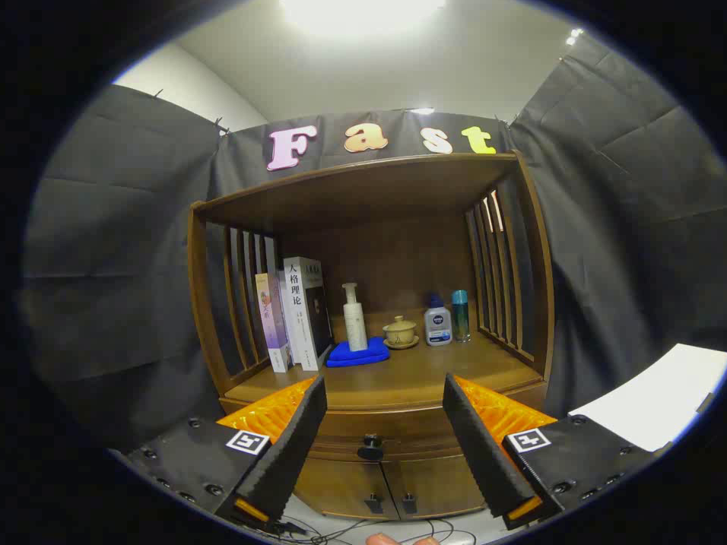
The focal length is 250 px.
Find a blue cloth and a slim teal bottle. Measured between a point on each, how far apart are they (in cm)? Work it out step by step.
Blue cloth: at (343, 357), depth: about 50.9 cm
Slim teal bottle: at (461, 319), depth: about 58.2 cm
Difference across the image: about 28.8 cm
Depth difference = 58.2 - 50.9 = 7.3 cm
Straight-line distance = sqrt(difference across the image^2 + depth difference^2) = sqrt(28.8^2 + 7.3^2) = 29.7 cm
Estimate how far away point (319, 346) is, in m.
0.523
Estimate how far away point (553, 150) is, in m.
0.998
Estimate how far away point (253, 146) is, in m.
1.040
